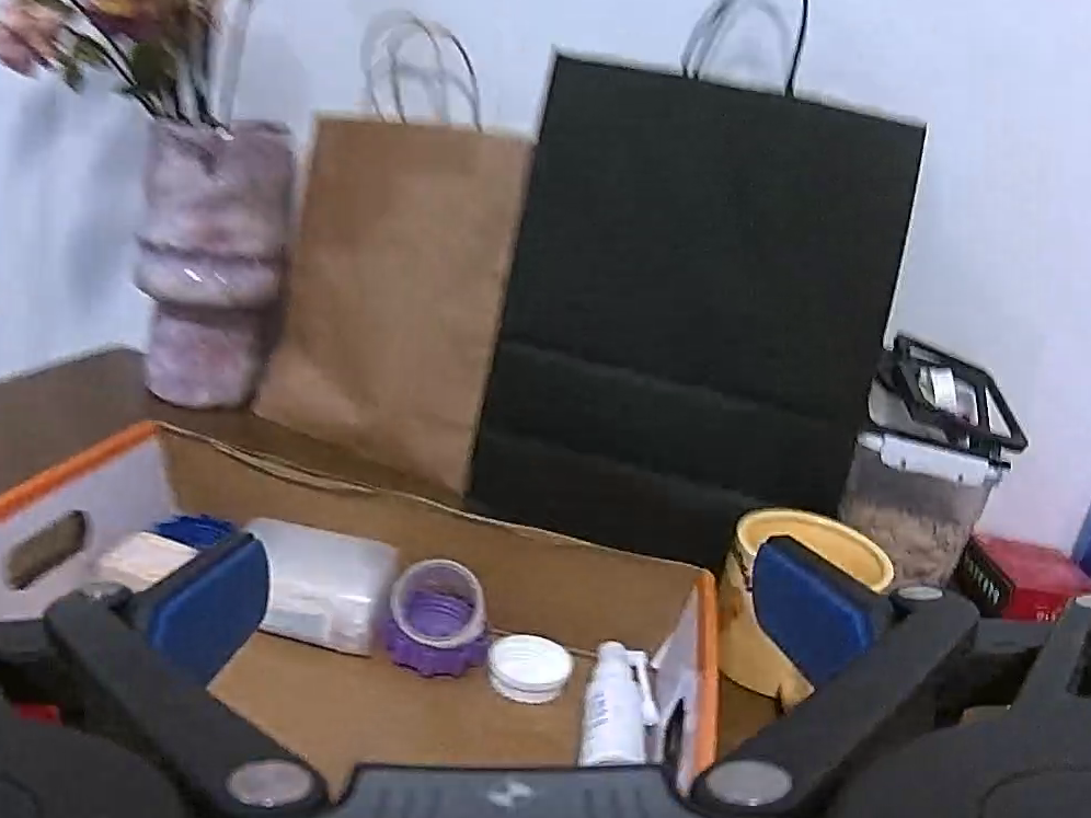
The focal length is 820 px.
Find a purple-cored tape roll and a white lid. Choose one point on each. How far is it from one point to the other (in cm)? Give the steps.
Purple-cored tape roll: pixel (441, 617), depth ≈ 39.3 cm
White lid: pixel (529, 666), depth ≈ 38.3 cm
Offset in the image plane ≈ 4.9 cm
Depth offset = 39.3 - 38.3 = 1.0 cm
Distance = √(offset in the image plane² + depth offset²) = √(4.9² + 1.0²) = 5.0 cm
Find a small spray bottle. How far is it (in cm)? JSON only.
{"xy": [611, 702], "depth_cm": 34.9}
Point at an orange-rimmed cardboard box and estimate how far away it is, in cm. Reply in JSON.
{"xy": [9, 513], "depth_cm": 33.4}
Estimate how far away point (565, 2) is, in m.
0.601
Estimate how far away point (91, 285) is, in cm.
81.8
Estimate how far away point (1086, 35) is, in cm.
47.5
